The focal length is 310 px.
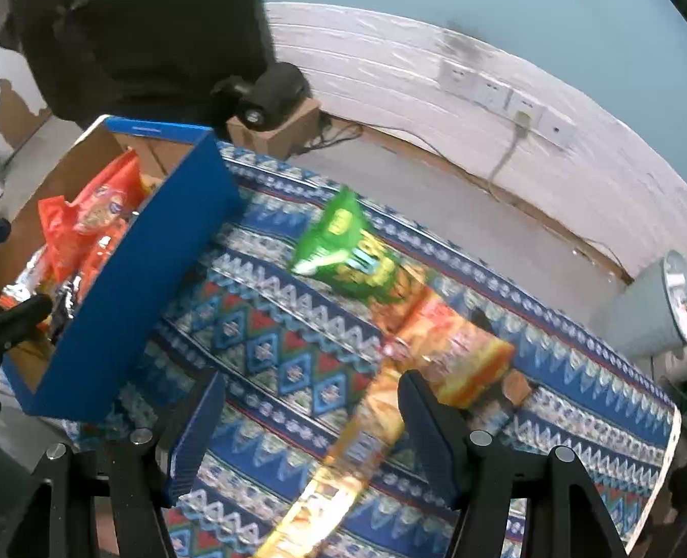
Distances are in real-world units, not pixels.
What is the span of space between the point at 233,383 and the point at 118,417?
13.7cm

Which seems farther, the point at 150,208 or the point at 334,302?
the point at 334,302

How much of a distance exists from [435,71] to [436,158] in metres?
0.282

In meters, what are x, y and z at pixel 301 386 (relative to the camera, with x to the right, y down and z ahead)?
(-0.036, 0.094, 0.260)

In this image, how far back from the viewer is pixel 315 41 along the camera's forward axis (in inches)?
26.21

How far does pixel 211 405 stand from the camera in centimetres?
8.4

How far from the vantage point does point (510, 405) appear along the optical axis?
230 mm

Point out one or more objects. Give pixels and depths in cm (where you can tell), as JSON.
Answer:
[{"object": "grey bin", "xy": [653, 302]}, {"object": "squat orange-yellow packet", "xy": [466, 358], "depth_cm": 22.0}, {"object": "long yellow packet", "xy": [338, 475], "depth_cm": 20.7}, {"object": "green bag", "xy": [338, 237], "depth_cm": 23.0}]

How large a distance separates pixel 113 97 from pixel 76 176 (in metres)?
0.344

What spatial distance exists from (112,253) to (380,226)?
246 millimetres

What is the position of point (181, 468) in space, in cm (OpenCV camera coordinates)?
(-3.9, 4.7, 6.0)

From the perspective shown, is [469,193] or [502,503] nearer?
[502,503]

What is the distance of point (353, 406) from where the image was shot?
25.8 centimetres

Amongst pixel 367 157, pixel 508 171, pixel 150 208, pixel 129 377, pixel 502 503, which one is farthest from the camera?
pixel 367 157

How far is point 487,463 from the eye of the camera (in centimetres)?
6.1

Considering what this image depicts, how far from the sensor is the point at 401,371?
246 mm

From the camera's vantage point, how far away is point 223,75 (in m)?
0.699

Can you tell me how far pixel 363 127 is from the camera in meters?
0.891
